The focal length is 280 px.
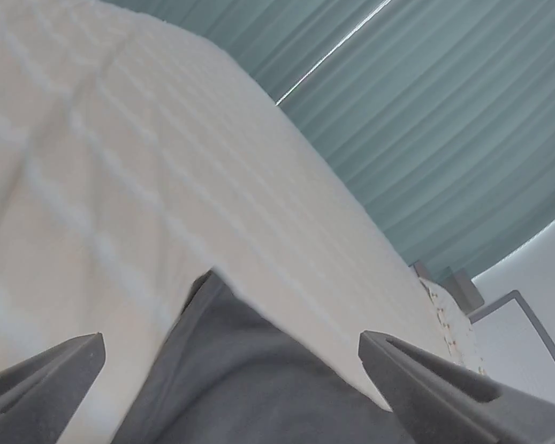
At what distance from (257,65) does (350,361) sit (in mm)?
1488

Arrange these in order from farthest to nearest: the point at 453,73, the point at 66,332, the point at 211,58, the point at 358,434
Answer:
the point at 453,73 → the point at 211,58 → the point at 358,434 → the point at 66,332

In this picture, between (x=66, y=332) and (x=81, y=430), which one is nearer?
(x=81, y=430)

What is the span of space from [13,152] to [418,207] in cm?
178.4

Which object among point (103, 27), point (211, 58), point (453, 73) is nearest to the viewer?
point (103, 27)

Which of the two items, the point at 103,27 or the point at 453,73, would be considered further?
the point at 453,73

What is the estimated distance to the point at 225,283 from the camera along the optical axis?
233 mm

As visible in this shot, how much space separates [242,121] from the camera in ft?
1.894

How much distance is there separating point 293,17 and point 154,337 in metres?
1.597

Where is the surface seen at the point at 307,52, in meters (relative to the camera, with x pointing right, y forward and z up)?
(0.183, 1.331, 0.883)

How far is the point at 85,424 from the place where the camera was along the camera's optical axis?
100 mm

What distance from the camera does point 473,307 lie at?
1.538m

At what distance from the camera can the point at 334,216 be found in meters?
0.701

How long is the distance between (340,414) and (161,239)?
246 millimetres

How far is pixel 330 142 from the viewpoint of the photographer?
59.40 inches

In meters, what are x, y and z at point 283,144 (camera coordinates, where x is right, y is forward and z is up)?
(0.020, 0.744, 0.209)

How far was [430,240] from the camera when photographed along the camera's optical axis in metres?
1.691

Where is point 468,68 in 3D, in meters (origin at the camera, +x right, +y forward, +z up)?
(1.034, 1.214, 0.769)

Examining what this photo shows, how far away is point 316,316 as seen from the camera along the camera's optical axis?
344 millimetres

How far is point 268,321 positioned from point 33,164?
0.234 metres

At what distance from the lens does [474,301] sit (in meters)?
1.572

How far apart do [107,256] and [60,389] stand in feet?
0.398

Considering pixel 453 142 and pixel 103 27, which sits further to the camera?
pixel 453 142
